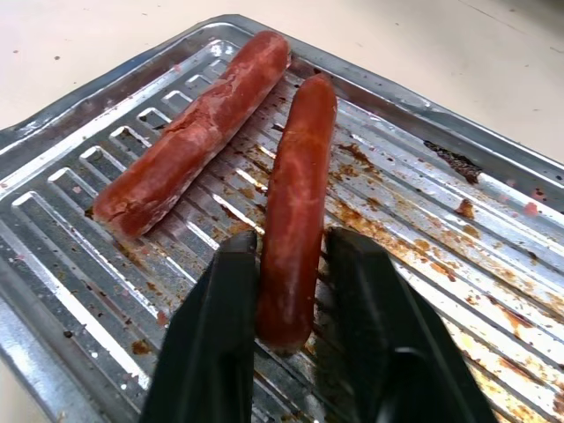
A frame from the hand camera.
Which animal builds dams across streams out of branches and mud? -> The beaver
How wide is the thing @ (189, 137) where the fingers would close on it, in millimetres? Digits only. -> 17
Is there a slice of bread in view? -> No, there isn't any bread in view.
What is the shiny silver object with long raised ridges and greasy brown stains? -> It's a metal tray.
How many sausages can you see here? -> Two sausages
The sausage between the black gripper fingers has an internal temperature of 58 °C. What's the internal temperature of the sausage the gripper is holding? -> Its internal temperature is 58 °C.
